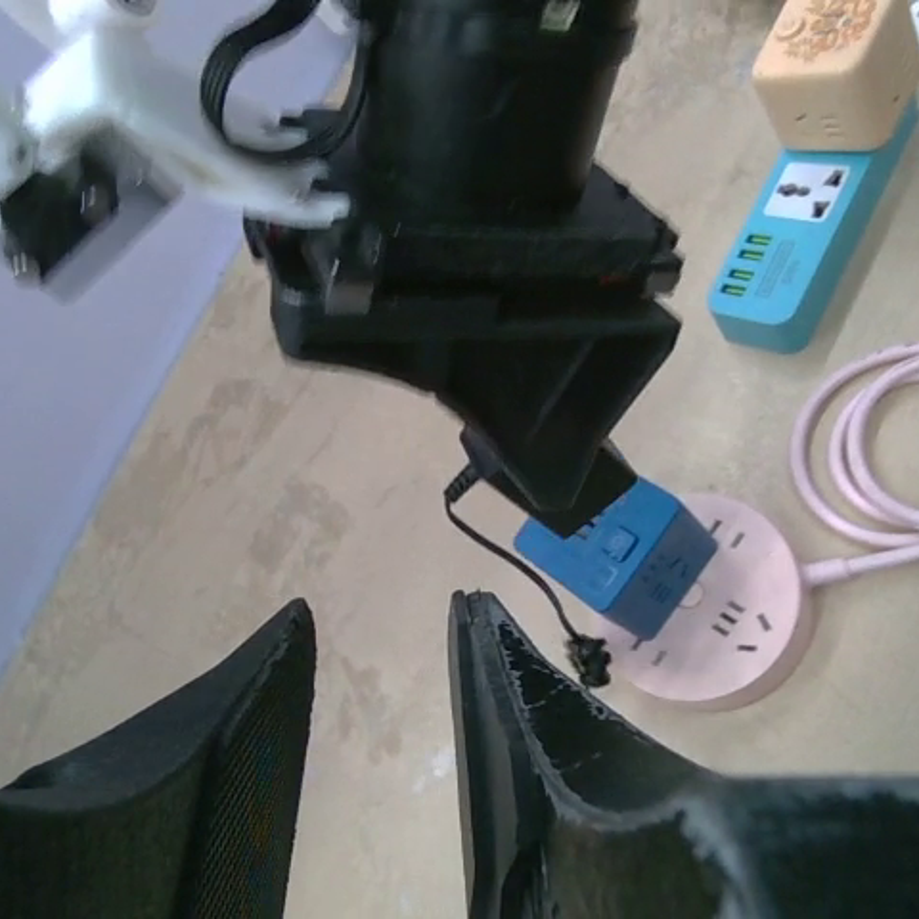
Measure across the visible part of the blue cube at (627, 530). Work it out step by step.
True span ≈ 5.8 cm
Endpoints: (578, 596), (658, 489)
Apparent span = √((658 - 578)² + (596 - 489)²) = 134 px
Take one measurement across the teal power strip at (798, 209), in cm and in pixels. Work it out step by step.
True span ≈ 5.7 cm
Endpoints: (761, 191), (859, 240)
Apparent span = √((859 - 761)² + (240 - 191)²) = 110 px
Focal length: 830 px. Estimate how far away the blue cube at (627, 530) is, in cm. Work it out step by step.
Depth = focal length · true span / apparent span = 830 · 5.8 / 134 = 35.9 cm
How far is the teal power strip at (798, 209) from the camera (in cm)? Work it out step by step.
Depth = focal length · true span / apparent span = 830 · 5.7 / 110 = 43.0 cm
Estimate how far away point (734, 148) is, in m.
0.501
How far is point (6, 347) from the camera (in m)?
0.691
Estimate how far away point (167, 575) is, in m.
0.651
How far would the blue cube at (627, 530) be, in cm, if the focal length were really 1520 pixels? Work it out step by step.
Depth = focal length · true span / apparent span = 1520 · 5.8 / 134 = 65.8 cm
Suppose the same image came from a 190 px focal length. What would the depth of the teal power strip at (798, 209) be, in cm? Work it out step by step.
Depth = focal length · true span / apparent span = 190 · 5.7 / 110 = 9.8 cm
